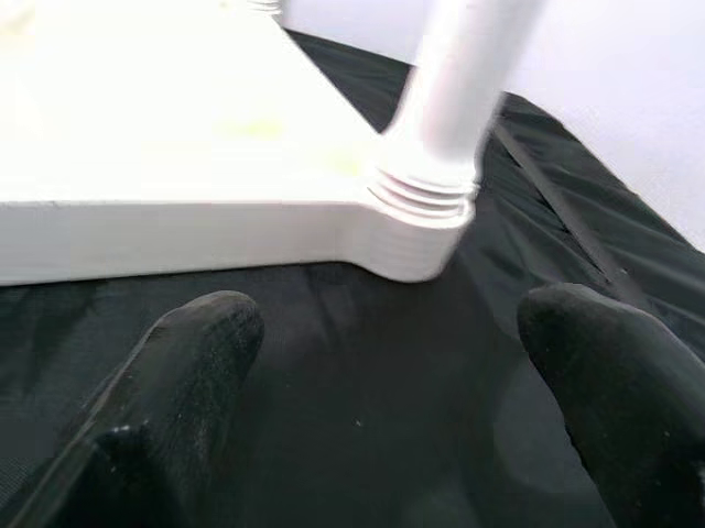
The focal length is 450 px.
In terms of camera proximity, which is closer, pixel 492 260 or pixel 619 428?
pixel 619 428

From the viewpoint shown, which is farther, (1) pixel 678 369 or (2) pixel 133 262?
(2) pixel 133 262

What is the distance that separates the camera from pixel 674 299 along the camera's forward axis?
229 mm

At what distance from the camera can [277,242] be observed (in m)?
0.17

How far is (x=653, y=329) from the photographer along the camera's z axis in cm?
7.1

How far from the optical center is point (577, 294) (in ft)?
0.29

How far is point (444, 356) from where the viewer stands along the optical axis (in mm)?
153

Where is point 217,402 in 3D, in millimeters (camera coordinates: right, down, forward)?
(-23, 25, 77)

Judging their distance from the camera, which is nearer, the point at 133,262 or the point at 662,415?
the point at 662,415

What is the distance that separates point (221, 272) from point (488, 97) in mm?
114

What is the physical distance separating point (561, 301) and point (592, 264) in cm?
17.0

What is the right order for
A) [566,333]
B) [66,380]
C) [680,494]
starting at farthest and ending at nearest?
[66,380], [566,333], [680,494]

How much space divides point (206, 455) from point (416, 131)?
129 mm

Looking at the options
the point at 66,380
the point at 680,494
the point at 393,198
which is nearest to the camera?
the point at 680,494

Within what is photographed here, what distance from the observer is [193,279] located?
16.0 centimetres

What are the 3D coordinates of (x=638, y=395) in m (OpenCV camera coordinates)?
(0.043, 0.021, 0.066)

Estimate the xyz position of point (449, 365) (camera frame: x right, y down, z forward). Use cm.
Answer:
(3.3, 3.6, 15.1)

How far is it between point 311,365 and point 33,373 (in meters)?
0.08

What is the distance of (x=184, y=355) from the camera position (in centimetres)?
6.9

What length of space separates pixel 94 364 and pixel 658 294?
25.5 cm

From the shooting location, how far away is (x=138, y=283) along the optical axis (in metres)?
0.15

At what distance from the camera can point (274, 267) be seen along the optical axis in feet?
0.57

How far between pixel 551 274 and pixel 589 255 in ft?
0.14
